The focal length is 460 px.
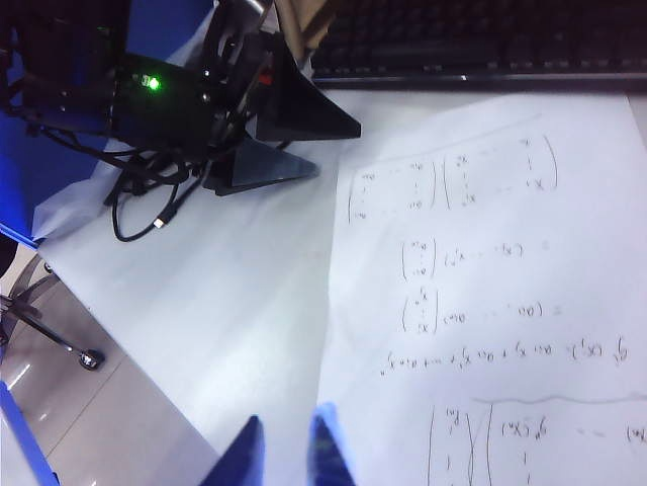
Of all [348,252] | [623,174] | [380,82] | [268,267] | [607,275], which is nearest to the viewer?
[607,275]

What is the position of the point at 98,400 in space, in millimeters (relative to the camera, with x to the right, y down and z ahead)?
(-747, 514, 1497)

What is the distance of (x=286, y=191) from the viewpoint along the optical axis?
409mm

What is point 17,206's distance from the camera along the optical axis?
1.635ft

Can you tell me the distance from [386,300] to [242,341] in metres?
0.117

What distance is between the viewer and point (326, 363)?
30.7cm

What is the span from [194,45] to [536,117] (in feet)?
1.307

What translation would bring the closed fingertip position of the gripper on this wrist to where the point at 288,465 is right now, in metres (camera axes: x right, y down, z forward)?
(-0.016, 0.100, 0.188)

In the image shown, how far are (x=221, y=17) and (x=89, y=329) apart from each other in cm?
166.9

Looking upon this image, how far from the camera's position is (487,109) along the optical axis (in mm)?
354

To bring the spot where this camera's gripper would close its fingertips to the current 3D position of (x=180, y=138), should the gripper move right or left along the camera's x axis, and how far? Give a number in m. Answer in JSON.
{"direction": "left", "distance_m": 0.087}

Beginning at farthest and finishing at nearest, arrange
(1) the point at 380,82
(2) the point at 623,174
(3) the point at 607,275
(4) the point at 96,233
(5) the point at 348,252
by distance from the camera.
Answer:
1. (4) the point at 96,233
2. (1) the point at 380,82
3. (5) the point at 348,252
4. (2) the point at 623,174
5. (3) the point at 607,275

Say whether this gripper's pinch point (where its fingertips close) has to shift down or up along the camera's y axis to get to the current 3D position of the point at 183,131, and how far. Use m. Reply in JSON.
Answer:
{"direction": "up", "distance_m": 0.108}

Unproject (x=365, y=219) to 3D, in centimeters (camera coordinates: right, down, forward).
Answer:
(2.8, -1.7, 35.4)

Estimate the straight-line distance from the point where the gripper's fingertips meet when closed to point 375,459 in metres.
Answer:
0.192

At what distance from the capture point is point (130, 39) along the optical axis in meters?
0.538

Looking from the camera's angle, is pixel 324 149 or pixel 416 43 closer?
pixel 416 43

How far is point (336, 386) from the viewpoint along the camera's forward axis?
0.296 metres

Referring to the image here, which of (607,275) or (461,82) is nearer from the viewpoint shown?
(607,275)

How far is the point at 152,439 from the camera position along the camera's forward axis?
4.344 ft

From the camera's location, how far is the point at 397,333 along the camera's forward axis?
0.295m

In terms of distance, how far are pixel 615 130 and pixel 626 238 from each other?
0.081 meters

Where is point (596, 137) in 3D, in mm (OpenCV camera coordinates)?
(175, -68, 302)

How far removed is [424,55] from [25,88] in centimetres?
27.7

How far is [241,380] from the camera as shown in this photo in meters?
0.331

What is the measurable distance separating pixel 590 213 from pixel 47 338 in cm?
198.3

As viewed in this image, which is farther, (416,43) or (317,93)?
(416,43)
